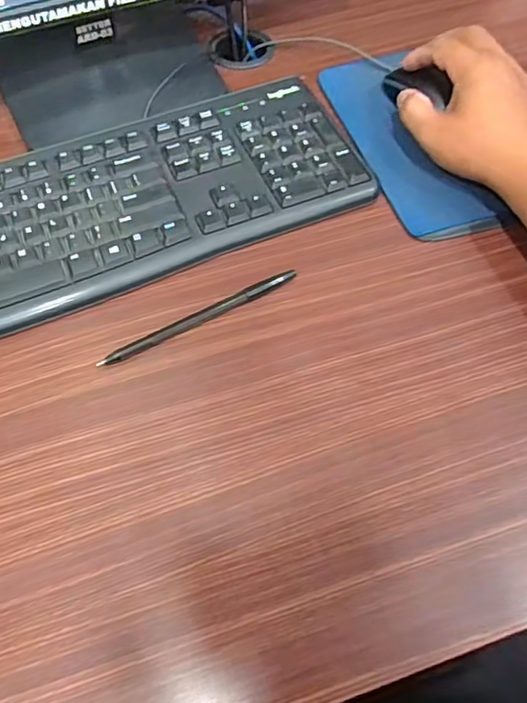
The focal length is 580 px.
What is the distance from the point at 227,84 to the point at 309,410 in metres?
0.321

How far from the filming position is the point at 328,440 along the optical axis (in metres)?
0.366

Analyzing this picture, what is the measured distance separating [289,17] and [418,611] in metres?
0.563

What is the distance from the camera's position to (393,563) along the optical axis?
33.4 cm

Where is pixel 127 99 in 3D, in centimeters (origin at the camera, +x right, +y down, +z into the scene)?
(-12.4, -22.6, 49.3)

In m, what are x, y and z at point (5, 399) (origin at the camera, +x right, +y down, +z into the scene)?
(-0.171, 0.031, 0.362)

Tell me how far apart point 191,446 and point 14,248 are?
193 millimetres

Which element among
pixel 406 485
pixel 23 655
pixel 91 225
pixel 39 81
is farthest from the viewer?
pixel 39 81

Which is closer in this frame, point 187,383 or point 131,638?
point 131,638

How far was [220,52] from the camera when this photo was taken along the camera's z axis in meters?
0.564

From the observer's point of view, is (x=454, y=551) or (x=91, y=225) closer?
(x=454, y=551)

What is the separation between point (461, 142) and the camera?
1.415ft

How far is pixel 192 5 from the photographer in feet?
1.914

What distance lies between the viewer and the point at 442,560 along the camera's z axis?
33.9 centimetres

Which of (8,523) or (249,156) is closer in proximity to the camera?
(8,523)

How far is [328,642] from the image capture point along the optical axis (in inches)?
12.27

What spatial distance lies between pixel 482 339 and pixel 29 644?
32.9 cm

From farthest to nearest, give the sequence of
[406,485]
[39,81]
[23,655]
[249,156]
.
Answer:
[39,81], [249,156], [406,485], [23,655]

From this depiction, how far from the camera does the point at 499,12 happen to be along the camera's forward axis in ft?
2.124

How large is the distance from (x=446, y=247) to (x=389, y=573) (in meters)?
0.235

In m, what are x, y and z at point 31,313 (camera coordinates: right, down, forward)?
(-0.164, -0.027, 0.386)

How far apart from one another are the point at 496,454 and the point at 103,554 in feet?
0.781

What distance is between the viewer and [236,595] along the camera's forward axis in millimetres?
318
